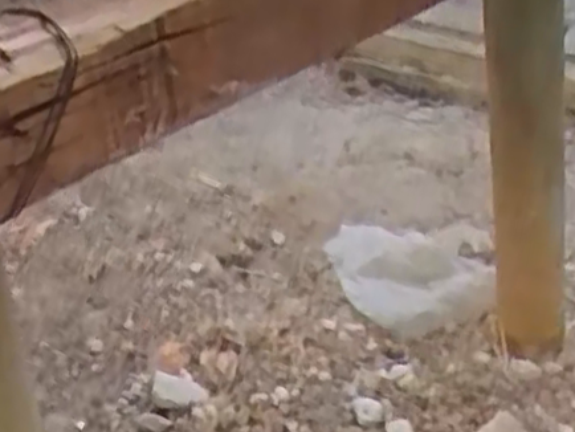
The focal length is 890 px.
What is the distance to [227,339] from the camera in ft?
2.686

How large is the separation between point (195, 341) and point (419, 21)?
640mm

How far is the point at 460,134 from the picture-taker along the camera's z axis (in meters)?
1.153

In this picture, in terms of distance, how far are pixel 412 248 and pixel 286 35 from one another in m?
0.595

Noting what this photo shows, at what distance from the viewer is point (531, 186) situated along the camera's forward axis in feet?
2.550

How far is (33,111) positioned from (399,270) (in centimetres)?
66.4

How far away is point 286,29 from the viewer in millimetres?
352

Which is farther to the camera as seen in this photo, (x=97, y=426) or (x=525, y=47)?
(x=97, y=426)

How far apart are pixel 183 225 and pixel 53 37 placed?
729 mm

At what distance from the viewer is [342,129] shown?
121.8 cm

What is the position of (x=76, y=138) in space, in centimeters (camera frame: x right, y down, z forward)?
(-7.1, -2.6, 29.3)

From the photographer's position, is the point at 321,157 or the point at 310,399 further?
the point at 321,157

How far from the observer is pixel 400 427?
74.1 cm

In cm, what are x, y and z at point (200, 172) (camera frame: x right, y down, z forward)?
(-10.9, -5.4, 111.4)

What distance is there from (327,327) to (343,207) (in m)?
0.194

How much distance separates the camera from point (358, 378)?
2.644 feet

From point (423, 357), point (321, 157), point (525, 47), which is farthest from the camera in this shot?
point (321, 157)

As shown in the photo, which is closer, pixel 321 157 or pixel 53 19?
pixel 53 19

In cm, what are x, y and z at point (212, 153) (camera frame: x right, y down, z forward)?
(-9.6, -8.1, 113.3)

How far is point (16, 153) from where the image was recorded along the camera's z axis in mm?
276

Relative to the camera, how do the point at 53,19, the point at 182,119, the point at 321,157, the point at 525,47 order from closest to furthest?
the point at 53,19 → the point at 182,119 → the point at 525,47 → the point at 321,157

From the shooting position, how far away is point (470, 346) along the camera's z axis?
829 millimetres

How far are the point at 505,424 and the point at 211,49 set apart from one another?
1.684 ft
